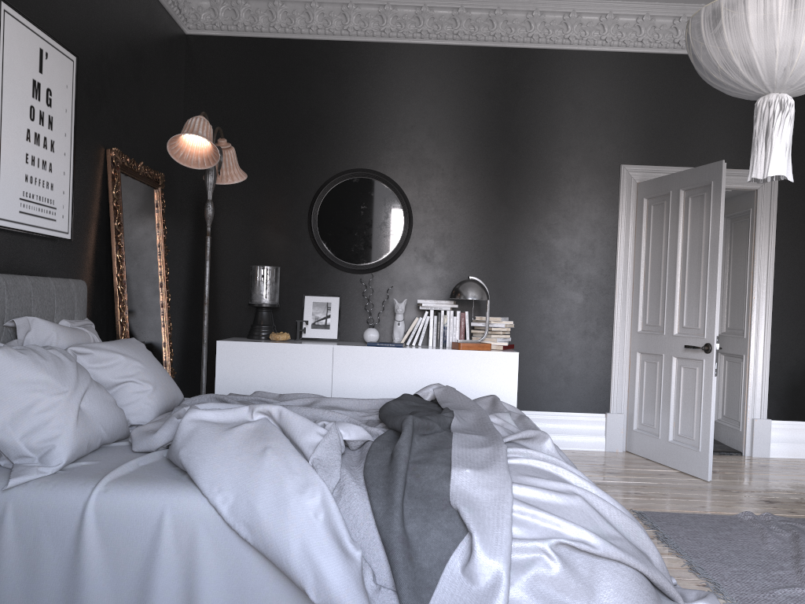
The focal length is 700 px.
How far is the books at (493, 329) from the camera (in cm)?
592.4
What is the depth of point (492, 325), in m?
5.91
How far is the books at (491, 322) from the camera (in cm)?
594.8
